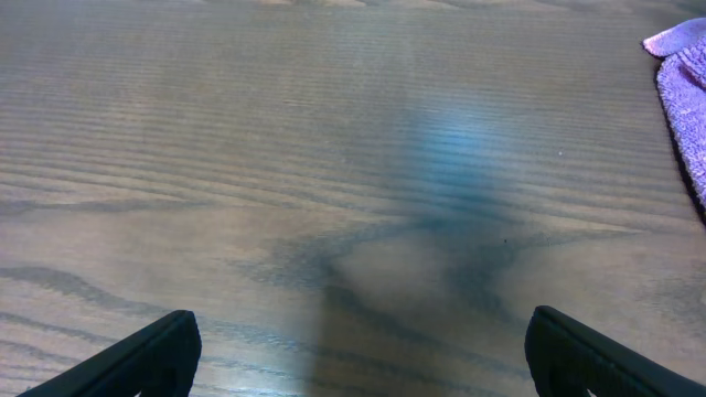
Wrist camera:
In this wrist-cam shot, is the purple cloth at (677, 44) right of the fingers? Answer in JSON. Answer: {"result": true}
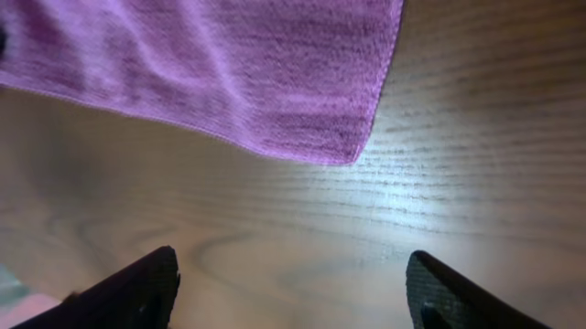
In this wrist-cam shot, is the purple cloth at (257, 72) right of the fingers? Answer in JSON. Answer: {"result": false}
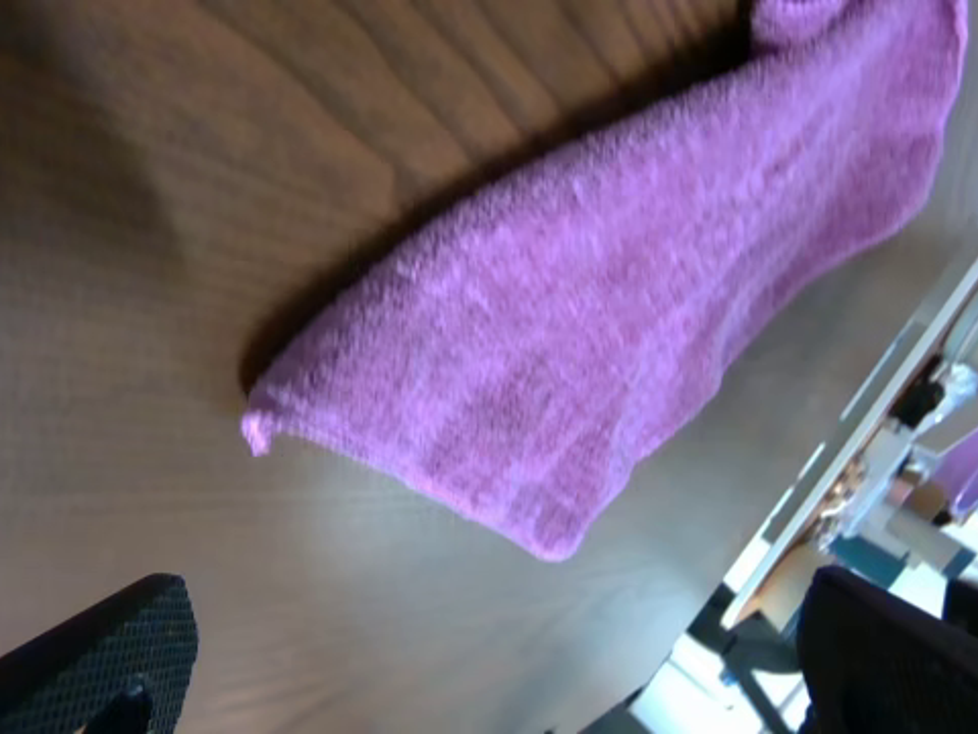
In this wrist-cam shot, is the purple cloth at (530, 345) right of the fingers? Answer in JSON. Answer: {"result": true}
